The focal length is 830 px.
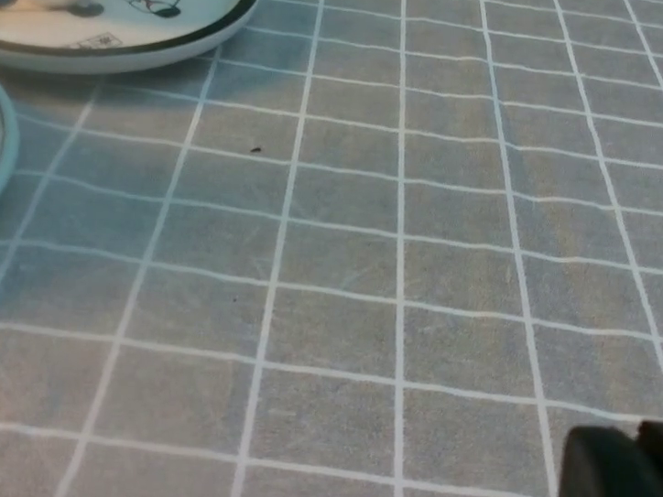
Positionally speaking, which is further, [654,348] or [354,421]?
[654,348]

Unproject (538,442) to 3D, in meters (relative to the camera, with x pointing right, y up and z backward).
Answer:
(0.068, -0.064, -0.272)

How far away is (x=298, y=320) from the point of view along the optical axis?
0.980ft

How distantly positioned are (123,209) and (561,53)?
10.83 inches

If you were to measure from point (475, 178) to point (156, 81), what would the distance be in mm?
159

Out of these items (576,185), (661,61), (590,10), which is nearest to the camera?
(576,185)

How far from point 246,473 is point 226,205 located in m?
0.127

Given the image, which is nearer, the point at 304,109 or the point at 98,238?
the point at 98,238

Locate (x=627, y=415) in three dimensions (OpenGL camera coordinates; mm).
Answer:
(102, -58, -286)

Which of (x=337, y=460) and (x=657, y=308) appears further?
(x=657, y=308)

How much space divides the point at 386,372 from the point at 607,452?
18.8 centimetres

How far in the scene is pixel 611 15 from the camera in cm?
52.2

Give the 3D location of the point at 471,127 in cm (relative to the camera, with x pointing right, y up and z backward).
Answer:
(6.8, 5.9, -40.8)

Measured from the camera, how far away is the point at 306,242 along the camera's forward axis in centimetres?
33.1

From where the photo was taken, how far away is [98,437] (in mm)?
252

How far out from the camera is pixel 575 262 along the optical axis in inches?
13.49

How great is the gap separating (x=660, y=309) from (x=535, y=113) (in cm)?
13.8

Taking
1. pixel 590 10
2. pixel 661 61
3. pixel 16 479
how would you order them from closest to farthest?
pixel 16 479, pixel 661 61, pixel 590 10

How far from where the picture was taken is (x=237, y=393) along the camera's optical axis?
0.890 feet

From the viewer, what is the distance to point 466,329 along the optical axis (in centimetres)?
30.7

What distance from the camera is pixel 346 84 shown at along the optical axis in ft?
1.388

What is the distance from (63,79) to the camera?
39.2 centimetres

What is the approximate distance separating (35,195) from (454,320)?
6.74 inches
